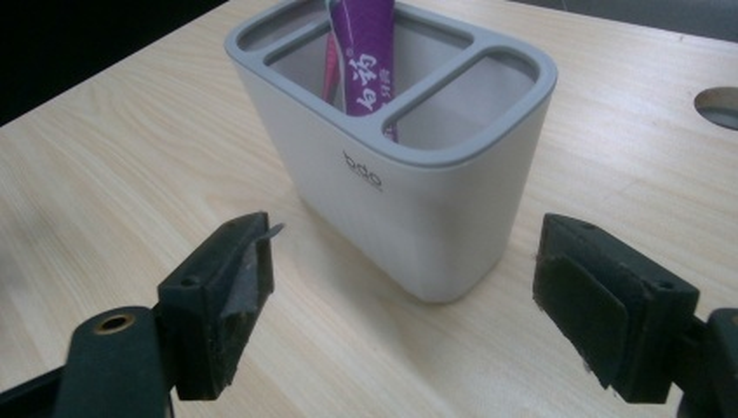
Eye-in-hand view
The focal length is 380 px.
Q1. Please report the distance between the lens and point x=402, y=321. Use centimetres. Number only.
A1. 20.2

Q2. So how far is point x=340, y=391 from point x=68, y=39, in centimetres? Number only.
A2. 59.7

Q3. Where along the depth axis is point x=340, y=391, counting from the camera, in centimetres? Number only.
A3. 18.5

